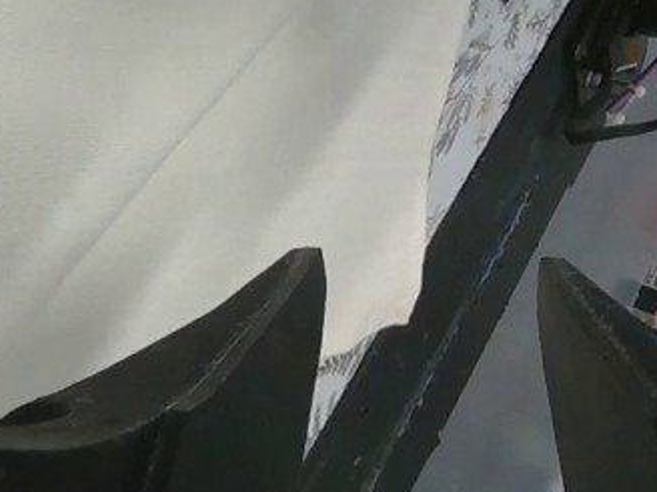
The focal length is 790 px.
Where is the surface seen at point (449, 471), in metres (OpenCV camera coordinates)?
(0.074, 0.135, 0.478)

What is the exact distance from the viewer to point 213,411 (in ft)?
0.273

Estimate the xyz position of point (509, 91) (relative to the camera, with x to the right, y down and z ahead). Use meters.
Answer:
(0.088, -0.076, 0.372)

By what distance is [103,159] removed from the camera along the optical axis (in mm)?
188

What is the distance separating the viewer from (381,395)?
362 millimetres

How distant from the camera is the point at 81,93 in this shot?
177 mm

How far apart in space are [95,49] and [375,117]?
4.81 inches

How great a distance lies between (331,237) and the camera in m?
0.280

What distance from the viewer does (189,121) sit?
0.206m

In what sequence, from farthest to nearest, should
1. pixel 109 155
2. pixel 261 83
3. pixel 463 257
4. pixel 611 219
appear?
pixel 611 219 → pixel 463 257 → pixel 261 83 → pixel 109 155

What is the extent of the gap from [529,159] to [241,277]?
0.230 metres

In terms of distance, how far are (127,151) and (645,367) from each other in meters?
0.140

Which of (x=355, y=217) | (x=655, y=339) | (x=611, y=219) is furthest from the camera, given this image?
(x=611, y=219)

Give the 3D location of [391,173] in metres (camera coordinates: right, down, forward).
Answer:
(0.024, -0.028, 0.299)

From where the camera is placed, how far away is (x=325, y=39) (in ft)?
0.790

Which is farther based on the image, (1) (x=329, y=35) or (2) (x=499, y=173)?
(2) (x=499, y=173)

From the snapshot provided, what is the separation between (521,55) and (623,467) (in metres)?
0.320

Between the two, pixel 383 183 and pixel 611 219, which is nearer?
pixel 383 183

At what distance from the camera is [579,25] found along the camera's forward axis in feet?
1.371

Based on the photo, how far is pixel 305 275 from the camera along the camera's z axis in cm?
13.3

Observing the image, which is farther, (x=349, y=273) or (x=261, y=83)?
(x=349, y=273)

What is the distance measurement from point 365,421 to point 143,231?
0.595 ft
